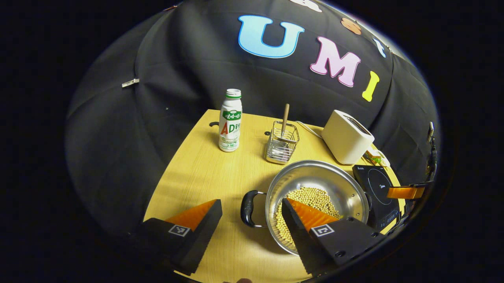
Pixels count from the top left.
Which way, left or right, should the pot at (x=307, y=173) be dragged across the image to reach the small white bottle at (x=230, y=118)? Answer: left
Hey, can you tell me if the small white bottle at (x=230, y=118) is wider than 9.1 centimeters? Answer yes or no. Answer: no
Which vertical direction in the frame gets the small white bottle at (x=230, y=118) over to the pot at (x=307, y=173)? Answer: down
